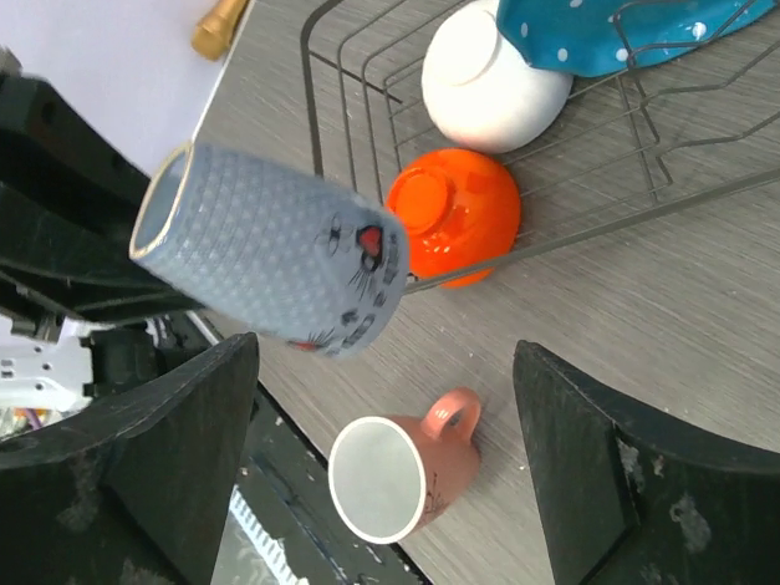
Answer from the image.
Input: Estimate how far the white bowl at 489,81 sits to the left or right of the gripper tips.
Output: right by 6.9 centimeters
